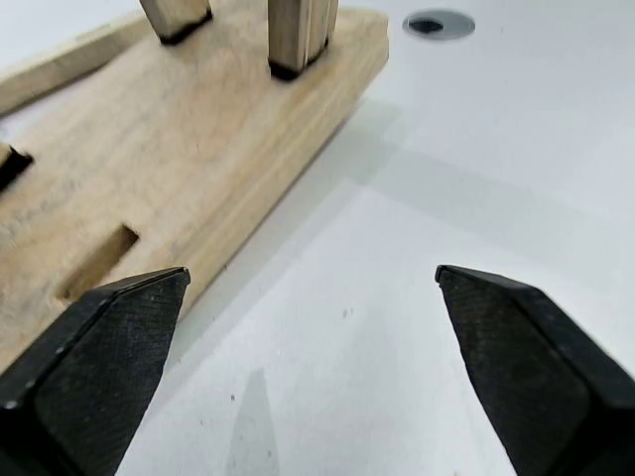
the depth at point (150, 245)? Measure in inches. A rough figure will do.
Answer: about 4 inches
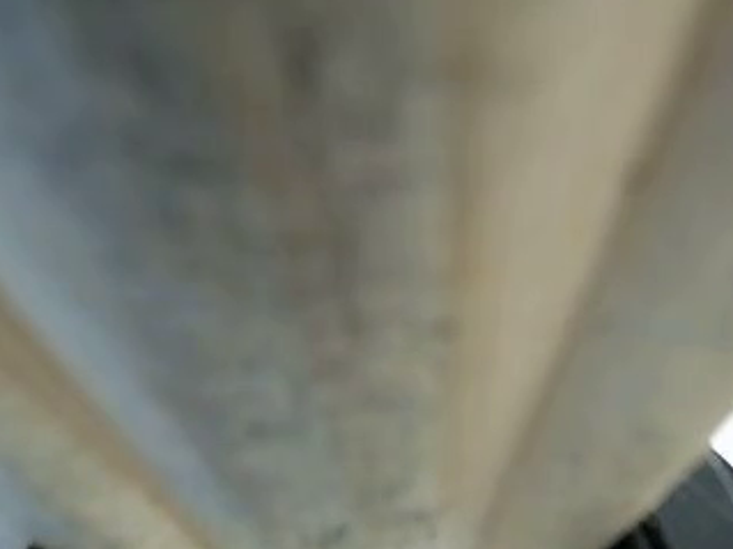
the depth at point (44, 302)? Measure in inches. A rough figure will do.
Answer: about 2 inches
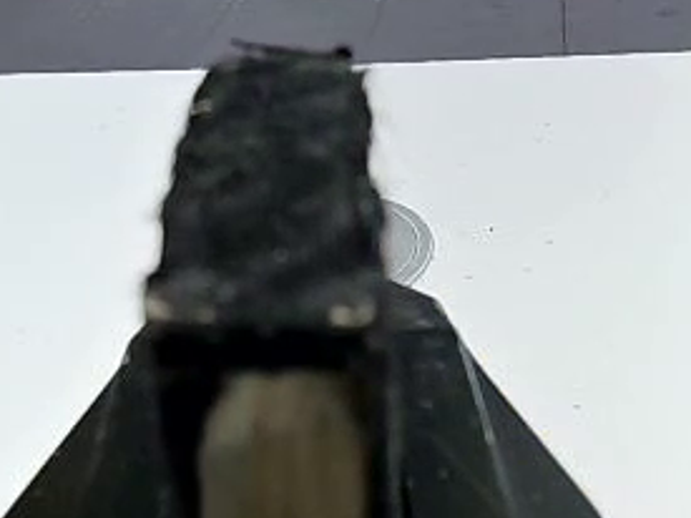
the depth at point (631, 330)? Measure in inches. A rough figure will do.
Answer: about 9 inches
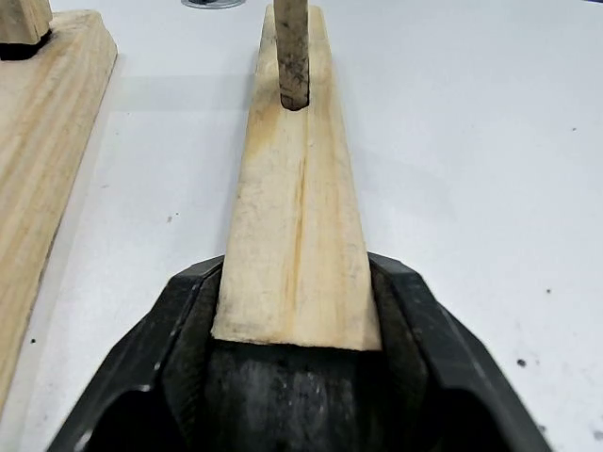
the depth at point (593, 329)? Measure in inches. A rough figure will do.
Answer: about 4 inches
